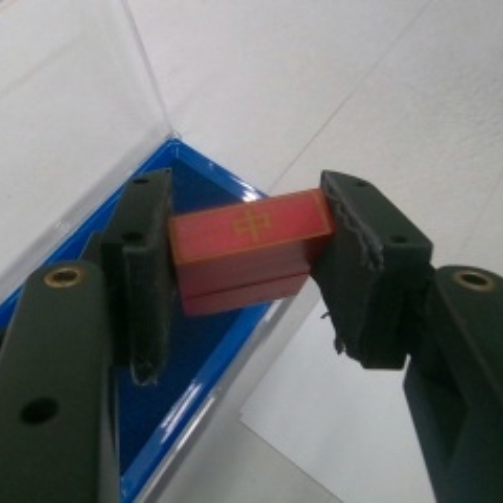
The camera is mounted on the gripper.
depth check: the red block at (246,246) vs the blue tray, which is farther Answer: I think the blue tray.
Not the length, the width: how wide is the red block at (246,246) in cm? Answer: I'd estimate 3.4 centimeters.
